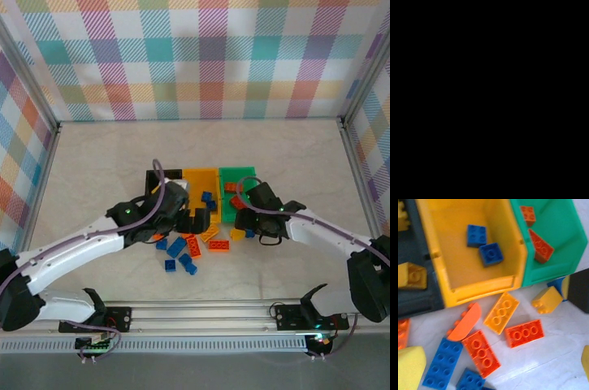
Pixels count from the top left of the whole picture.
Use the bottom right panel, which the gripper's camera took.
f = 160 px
1. closest to cam between the surface at (465,376) and the green bin at (564,259)?
The surface at (465,376)
2. Looking from the camera, how much further away is the white table at (556,358) than the surface at (399,298)?
5.3 cm
3. Based on this photo, what's the distance between the green bin at (564,259) and the yellow bin at (481,288)?
17.9 cm
4. Find the depth of the black bin at (409,304).
19.8 cm
5. In this picture, how far from the camera is the yellow bin at (481,288)?
22.7 cm
6. I'm checking: the surface at (479,367) further than 10 cm from the camera? Reply YES or NO.
YES
7. Determine the distance from the surface at (463,267) to the black bin at (409,304).
10.3 cm
